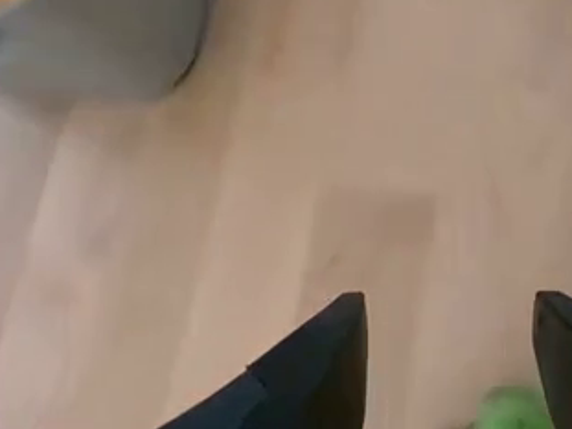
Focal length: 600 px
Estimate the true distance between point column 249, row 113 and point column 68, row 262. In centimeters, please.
about 10.4 centimeters
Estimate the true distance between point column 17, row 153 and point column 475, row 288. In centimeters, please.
about 23.2 centimeters
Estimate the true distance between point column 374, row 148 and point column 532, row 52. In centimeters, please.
about 7.1 centimeters
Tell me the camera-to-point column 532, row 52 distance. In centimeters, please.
about 21.5 centimeters
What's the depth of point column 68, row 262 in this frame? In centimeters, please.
about 28.2 centimeters
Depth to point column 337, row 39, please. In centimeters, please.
about 25.5 centimeters
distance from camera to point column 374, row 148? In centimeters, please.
about 23.3 centimeters
